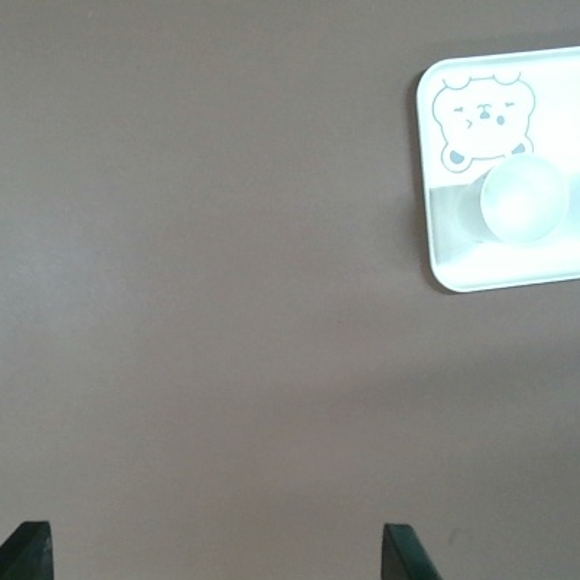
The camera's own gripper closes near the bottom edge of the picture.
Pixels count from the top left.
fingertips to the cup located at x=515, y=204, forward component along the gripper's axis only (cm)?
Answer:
33.5 cm
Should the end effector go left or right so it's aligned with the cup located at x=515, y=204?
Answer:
Right
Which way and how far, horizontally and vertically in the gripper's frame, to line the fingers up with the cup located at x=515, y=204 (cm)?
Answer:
Right by 23.9 cm, then up by 15.3 cm
